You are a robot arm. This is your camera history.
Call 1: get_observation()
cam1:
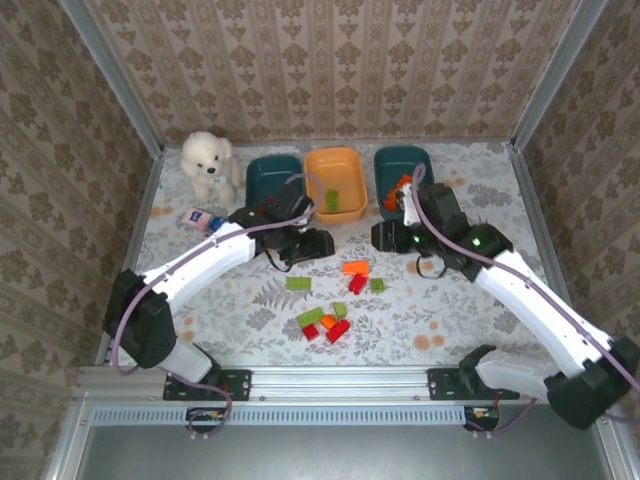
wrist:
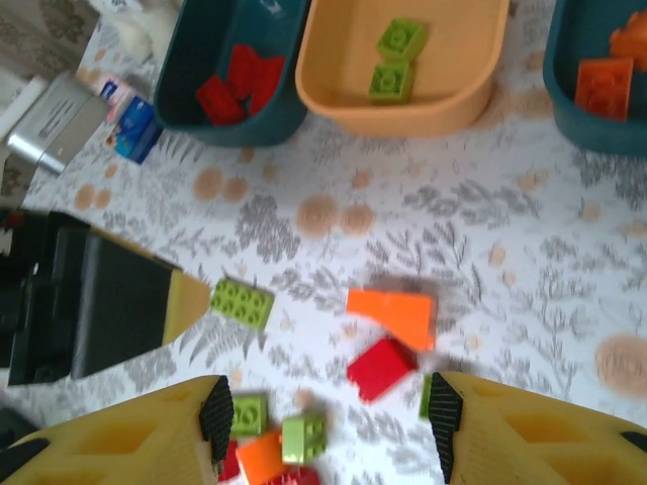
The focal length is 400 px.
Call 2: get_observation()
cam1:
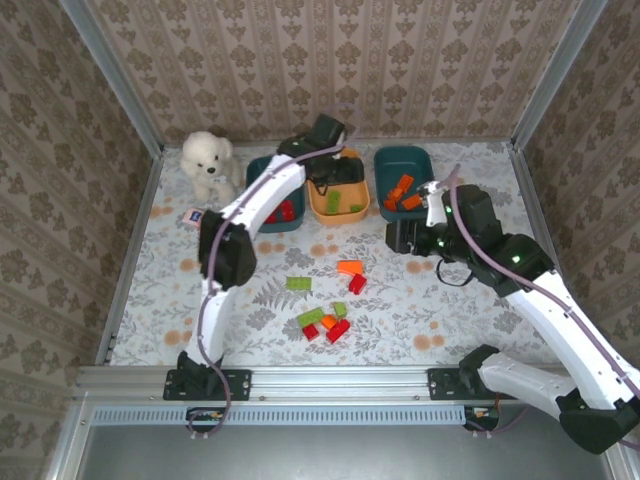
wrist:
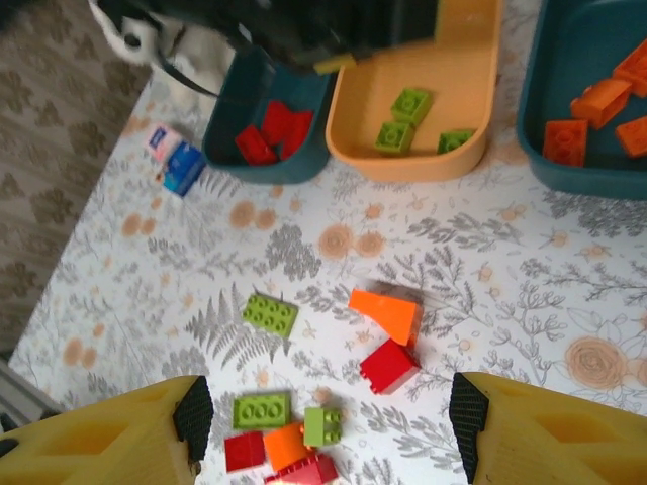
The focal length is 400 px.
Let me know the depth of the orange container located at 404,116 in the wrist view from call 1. Roughly 29.2 centimetres
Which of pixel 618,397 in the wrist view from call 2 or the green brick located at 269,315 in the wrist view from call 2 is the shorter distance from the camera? Pixel 618,397 in the wrist view from call 2
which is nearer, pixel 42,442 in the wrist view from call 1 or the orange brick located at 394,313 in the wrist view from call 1 Pixel 42,442 in the wrist view from call 1
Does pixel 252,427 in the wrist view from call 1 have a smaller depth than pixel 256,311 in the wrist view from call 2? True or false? True
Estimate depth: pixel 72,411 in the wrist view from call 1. Roughly 44.5 centimetres
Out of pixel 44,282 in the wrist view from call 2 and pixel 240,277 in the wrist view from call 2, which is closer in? Pixel 240,277 in the wrist view from call 2
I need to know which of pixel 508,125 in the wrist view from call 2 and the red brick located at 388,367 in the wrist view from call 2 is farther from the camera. Pixel 508,125 in the wrist view from call 2
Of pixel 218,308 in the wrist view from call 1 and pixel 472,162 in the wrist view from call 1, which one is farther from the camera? Pixel 218,308 in the wrist view from call 1
